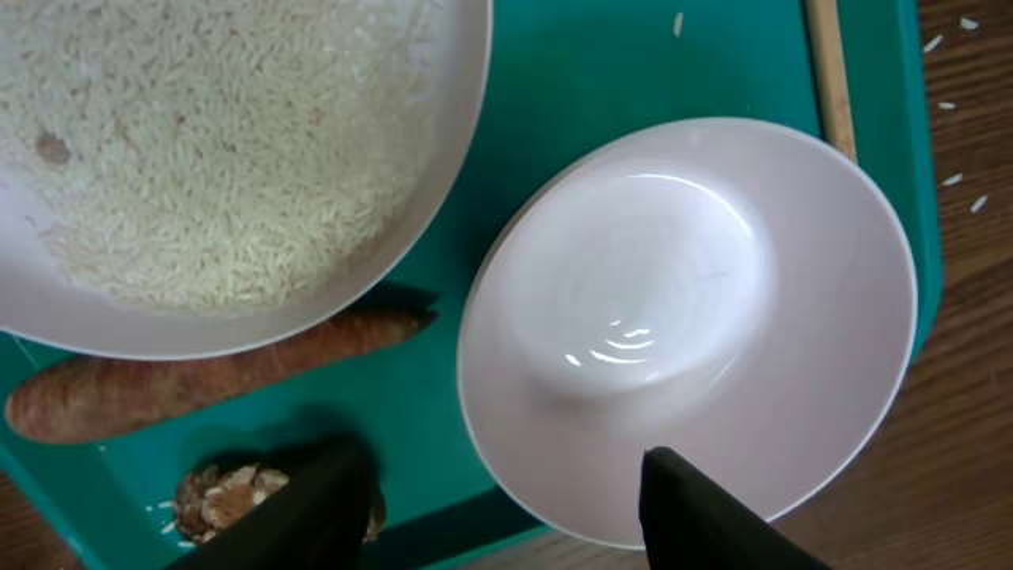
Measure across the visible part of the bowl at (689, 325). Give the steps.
True size: about 11.8 cm
Edge pixels: (458, 379), (915, 278)
Size in pixels = sqrt((915 - 458)^2 + (379 - 278)^2) = 468 px
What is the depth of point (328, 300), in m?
0.15
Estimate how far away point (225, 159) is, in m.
0.14
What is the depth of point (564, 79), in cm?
15.3
